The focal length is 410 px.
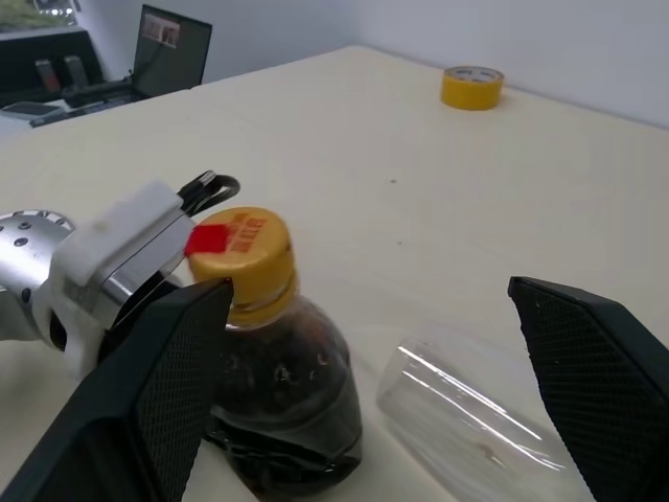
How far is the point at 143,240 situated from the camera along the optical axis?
147 millimetres

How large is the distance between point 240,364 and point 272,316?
0.070ft

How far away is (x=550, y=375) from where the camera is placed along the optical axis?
3.40 inches

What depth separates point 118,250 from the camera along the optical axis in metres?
0.139

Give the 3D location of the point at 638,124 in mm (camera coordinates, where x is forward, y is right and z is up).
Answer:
(539, 408, 168)

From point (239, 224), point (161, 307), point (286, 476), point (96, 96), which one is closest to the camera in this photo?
point (161, 307)

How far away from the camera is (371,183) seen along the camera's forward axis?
436mm

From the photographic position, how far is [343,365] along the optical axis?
0.155 metres

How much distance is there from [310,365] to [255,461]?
0.202 ft

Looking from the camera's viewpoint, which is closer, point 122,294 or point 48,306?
point 122,294

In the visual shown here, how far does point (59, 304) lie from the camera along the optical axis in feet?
0.505

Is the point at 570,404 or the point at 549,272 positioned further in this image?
the point at 549,272

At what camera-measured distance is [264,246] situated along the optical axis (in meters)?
0.115

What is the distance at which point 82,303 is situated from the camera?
0.147 m

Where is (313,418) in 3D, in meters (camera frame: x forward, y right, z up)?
(0.146, -0.006, -0.059)

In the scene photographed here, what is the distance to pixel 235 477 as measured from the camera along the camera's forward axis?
0.711ft

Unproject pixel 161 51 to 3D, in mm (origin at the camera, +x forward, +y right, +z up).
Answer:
(918, -376, 450)

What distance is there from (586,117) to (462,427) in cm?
51.3

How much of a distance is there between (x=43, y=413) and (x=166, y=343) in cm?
24.7

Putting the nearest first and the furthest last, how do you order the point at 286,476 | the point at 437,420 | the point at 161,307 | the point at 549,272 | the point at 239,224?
the point at 161,307 → the point at 239,224 → the point at 286,476 → the point at 437,420 → the point at 549,272

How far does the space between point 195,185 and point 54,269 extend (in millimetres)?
62

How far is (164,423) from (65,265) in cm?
9.6

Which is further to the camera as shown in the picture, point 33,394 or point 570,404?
point 33,394
